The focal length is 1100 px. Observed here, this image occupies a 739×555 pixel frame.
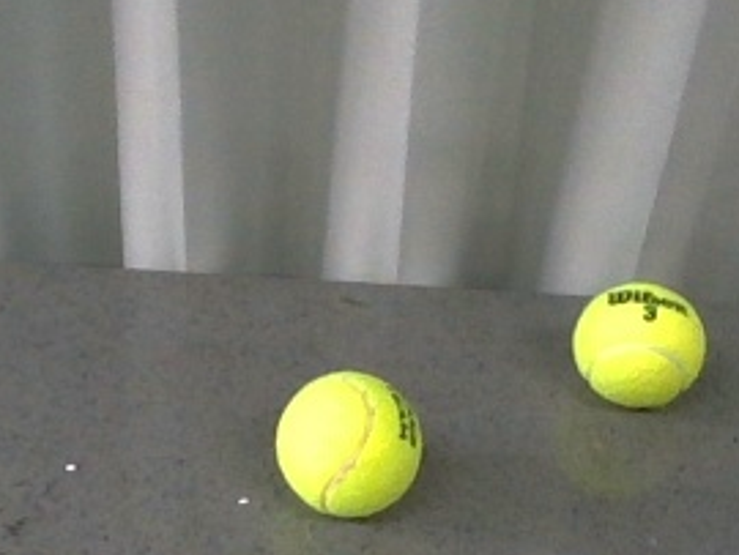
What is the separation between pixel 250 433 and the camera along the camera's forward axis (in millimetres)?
561

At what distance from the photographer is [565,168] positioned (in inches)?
27.48

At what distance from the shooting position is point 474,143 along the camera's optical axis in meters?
0.684

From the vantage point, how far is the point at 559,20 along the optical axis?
655mm

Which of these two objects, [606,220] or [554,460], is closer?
[554,460]

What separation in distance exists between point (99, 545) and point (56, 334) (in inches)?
7.33

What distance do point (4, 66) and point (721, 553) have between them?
0.482 meters

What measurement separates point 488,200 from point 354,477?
285mm

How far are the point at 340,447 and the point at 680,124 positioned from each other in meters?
0.320

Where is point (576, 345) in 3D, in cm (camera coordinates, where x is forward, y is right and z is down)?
(62.0, 11.4, 3.9)

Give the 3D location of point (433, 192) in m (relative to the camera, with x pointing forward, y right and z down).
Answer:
(0.692, 0.039, -0.052)

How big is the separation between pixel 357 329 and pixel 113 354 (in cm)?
14.9

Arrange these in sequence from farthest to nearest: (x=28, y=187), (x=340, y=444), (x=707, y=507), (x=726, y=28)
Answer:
(x=28, y=187), (x=726, y=28), (x=707, y=507), (x=340, y=444)

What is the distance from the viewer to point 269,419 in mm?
573

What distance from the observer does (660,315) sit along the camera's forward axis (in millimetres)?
595

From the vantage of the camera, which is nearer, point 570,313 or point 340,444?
point 340,444

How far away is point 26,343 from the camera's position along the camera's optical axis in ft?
2.015

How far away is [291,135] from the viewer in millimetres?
686

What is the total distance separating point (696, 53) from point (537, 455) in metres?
0.250

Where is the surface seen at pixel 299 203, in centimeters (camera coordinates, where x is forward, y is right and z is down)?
(71.2, -4.6, -4.7)

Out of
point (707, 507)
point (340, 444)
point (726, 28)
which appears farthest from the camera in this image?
point (726, 28)

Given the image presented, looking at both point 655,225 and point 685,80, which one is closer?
point 685,80

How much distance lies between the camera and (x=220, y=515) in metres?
0.502
